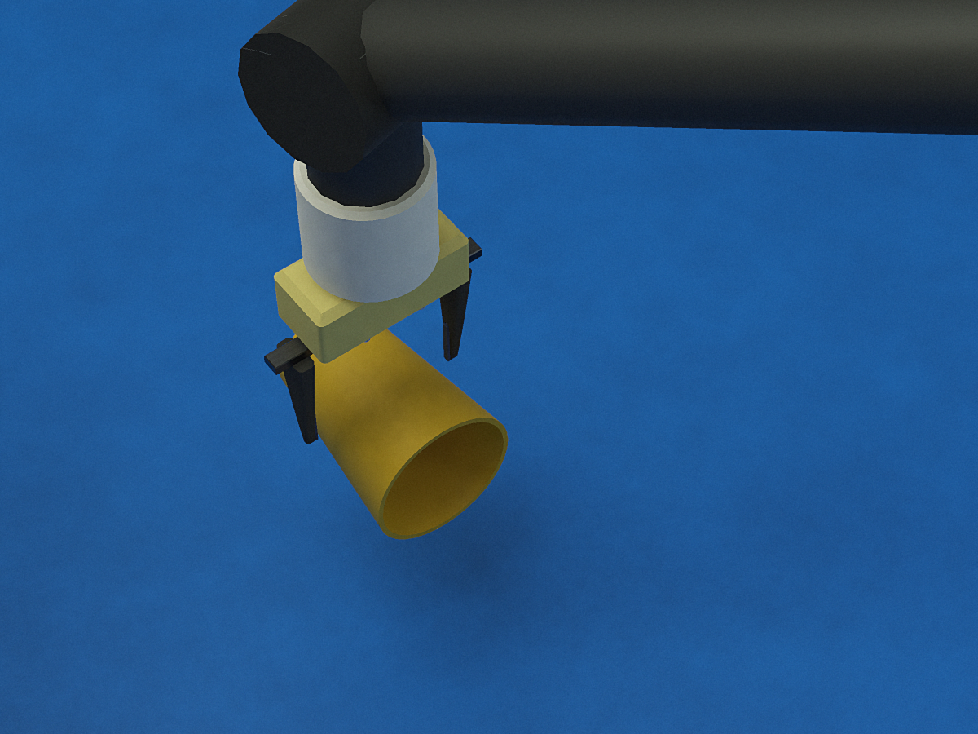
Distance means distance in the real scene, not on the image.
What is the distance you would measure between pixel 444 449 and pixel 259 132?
425 mm

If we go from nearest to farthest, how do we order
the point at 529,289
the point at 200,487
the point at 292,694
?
the point at 292,694 → the point at 200,487 → the point at 529,289

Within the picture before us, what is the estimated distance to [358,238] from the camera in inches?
44.97

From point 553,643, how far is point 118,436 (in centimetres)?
30.9

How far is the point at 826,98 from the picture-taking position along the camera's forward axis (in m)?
0.907

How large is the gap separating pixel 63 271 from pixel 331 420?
368 mm

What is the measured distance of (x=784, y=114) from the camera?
3.043 feet

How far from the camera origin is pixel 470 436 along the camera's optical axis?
131.5 centimetres

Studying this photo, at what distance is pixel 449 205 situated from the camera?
5.289ft

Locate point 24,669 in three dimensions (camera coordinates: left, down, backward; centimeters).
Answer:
(25.8, 16.7, -135.7)

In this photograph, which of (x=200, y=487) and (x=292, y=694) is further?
(x=200, y=487)

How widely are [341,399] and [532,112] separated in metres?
0.311

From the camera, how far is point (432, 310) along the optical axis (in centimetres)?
154.3

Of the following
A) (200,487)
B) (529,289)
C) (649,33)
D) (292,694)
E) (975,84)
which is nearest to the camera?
(975,84)

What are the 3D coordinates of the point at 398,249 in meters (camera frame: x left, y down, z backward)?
(0.043, -0.056, -1.154)

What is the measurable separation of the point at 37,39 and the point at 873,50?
3.258 ft

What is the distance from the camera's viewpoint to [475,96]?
3.349ft

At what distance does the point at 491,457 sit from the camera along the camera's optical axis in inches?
51.50

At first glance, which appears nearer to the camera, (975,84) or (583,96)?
(975,84)

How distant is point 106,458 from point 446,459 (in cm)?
25.0

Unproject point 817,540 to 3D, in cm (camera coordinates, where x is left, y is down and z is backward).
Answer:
(-18.8, 9.9, -139.7)

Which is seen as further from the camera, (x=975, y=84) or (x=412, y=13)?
(x=412, y=13)

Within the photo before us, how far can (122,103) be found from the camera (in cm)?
170.3
